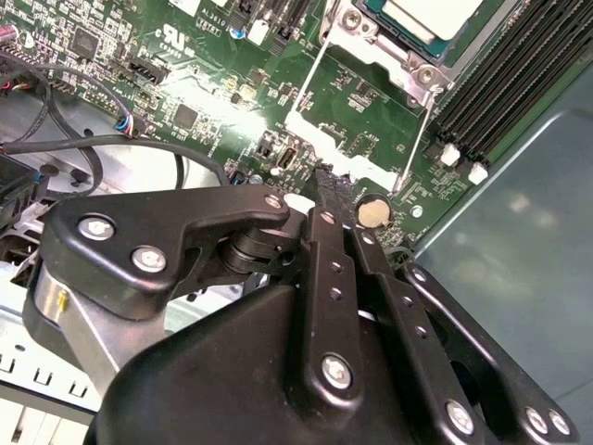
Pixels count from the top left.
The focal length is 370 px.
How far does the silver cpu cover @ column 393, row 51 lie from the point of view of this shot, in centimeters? 17.5 centimeters
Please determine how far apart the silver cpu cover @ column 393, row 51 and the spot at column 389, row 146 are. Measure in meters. 0.051 meters
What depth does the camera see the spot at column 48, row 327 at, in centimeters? 7.7 centimeters
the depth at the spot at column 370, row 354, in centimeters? 8.2 centimeters
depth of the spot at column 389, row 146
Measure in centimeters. 20.8 centimeters
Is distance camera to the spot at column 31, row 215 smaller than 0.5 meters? yes
